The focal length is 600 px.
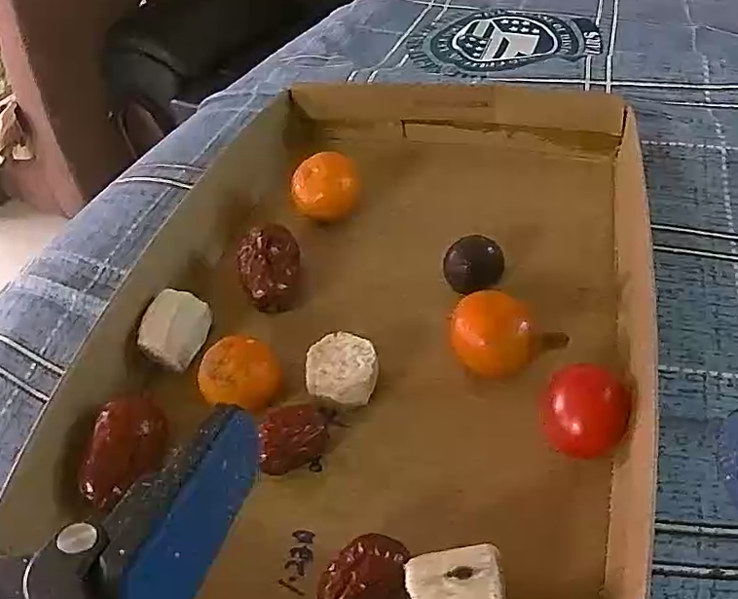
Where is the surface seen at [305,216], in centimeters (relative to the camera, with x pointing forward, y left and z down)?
(30.2, 3.3, -4.1)

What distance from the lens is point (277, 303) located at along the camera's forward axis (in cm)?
26.1

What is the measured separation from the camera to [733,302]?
0.23 metres

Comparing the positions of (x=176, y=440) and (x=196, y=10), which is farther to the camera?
(x=196, y=10)

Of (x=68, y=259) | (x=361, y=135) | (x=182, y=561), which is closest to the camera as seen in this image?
(x=182, y=561)

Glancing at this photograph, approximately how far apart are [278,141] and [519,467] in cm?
23.6

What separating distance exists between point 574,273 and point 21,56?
1.49 m

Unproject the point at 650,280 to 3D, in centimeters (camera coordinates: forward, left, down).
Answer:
(20.2, -10.2, -0.6)

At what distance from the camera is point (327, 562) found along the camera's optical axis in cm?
18.8

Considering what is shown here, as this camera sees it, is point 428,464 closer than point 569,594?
No

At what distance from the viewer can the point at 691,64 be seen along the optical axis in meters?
0.37

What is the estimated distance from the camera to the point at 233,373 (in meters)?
0.22

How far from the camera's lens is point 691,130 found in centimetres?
31.1

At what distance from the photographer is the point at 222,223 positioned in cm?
30.7

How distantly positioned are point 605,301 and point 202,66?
1.31 meters

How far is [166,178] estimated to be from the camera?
35.4 centimetres

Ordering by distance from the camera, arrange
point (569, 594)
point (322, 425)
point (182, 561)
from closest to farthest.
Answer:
point (182, 561) → point (569, 594) → point (322, 425)

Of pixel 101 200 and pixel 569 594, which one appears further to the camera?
pixel 101 200

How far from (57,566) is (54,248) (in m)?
0.30

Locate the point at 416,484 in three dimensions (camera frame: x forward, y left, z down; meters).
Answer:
(0.203, -0.015, 0.065)

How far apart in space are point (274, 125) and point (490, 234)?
0.486 ft

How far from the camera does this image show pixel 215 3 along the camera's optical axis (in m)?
1.39

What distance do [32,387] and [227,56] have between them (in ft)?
4.21
